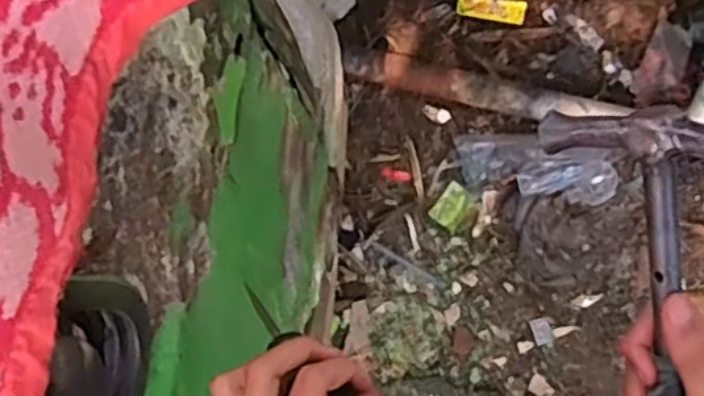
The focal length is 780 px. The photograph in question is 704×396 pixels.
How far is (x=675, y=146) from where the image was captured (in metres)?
0.32

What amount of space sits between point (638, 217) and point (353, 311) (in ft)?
1.76

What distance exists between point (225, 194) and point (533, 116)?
905 millimetres

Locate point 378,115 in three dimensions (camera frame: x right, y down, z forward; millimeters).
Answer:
(54, -147, 1452)

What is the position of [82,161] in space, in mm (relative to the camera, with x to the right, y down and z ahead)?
(-123, -15, 388)

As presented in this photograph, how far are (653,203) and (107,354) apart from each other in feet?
1.05

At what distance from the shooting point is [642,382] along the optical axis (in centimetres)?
37.5

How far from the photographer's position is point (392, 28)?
1479 mm

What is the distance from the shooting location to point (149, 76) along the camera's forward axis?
453mm

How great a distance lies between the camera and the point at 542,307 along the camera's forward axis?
137.1 centimetres

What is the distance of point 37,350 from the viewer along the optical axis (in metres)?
0.38

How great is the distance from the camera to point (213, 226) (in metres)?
0.55

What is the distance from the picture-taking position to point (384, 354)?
4.566 ft

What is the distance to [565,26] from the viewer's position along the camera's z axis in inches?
55.06

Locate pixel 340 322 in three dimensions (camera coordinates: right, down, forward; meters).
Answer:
(-0.017, 0.227, 1.412)

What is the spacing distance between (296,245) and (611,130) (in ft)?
1.41

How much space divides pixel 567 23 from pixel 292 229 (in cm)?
88.2
